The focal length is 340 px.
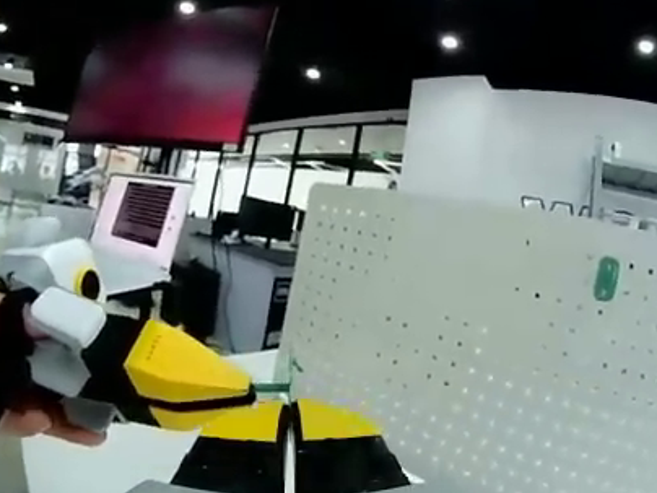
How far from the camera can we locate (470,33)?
2311 millimetres

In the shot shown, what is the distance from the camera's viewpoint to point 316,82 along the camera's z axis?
12.886ft

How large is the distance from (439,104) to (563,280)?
2.857m

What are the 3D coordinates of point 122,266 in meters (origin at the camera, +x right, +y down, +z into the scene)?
(-0.486, 0.048, 0.712)

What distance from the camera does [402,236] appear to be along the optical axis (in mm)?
442

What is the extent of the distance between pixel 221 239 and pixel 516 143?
2.640 meters

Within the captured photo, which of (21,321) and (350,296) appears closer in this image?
(21,321)

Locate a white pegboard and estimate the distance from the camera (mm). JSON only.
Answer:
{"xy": [496, 327], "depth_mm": 348}

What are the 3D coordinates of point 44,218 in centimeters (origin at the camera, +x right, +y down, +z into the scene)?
(-19.1, -1.9, 17.5)

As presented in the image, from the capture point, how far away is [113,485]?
24.4 centimetres

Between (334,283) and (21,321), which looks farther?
(334,283)

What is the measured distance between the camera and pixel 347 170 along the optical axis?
4.266 metres

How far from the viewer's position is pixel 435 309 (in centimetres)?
40.2

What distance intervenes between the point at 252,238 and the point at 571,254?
9.593 ft

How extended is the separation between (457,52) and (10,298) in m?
3.331

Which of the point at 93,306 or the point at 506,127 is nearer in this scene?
the point at 93,306

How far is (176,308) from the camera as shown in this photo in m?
2.535

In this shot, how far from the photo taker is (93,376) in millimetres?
110
